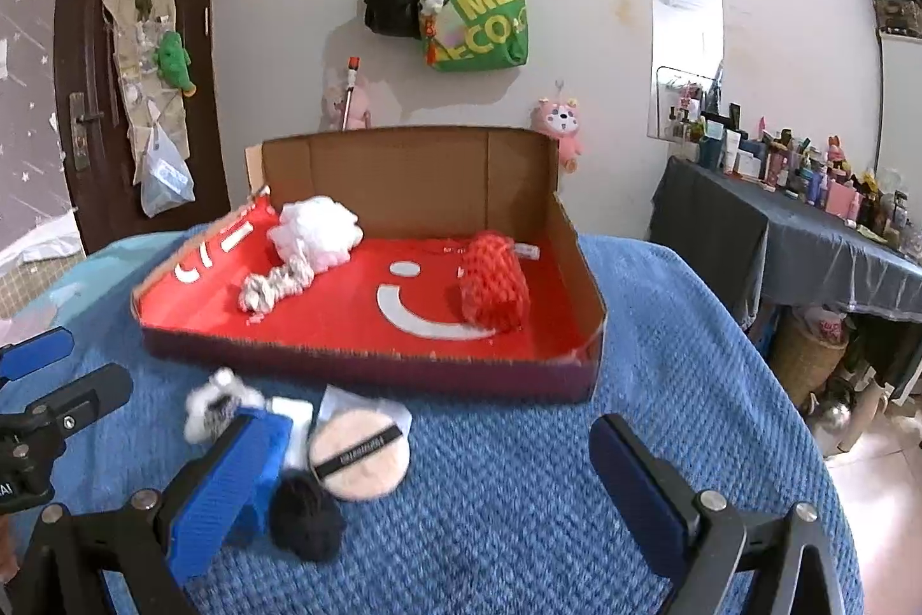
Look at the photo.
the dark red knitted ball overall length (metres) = 0.083
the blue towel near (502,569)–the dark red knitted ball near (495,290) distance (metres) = 0.194
